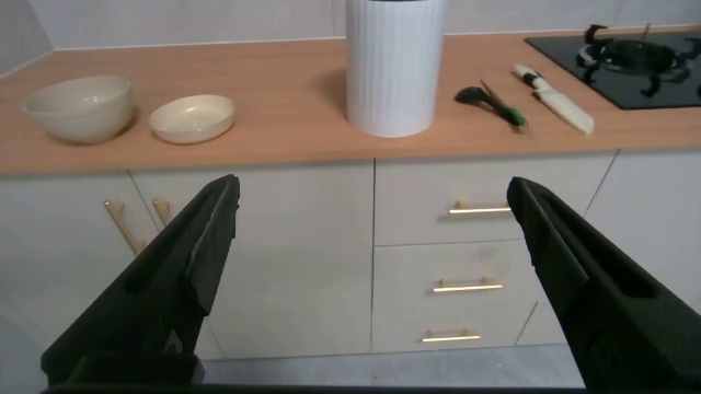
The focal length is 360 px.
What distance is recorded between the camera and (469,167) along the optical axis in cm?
55.8

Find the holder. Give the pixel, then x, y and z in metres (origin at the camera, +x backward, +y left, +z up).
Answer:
(395, 64), at (-0.463, -0.058, 0.169)

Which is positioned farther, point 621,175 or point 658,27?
point 658,27

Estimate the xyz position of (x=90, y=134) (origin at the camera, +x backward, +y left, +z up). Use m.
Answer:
(-0.520, 0.381, 0.089)

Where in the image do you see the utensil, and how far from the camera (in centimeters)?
[498,104], 58.3 centimeters

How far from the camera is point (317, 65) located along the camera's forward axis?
0.788m

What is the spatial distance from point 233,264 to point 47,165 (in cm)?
32.8

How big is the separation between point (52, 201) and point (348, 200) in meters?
0.474

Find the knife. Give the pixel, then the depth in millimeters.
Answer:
(553,99), 614 millimeters

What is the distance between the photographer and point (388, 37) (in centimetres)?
44.4

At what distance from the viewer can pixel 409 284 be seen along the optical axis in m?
0.759

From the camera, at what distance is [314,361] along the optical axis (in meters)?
1.031

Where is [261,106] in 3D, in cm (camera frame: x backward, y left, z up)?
(-62.4, 15.6, 15.4)

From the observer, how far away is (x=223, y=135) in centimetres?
55.2

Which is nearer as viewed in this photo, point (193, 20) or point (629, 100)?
point (629, 100)

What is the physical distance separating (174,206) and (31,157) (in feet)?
0.667

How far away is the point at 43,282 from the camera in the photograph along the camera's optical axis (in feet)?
2.357

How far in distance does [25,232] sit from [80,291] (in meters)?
0.193

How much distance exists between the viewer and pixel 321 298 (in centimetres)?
78.2
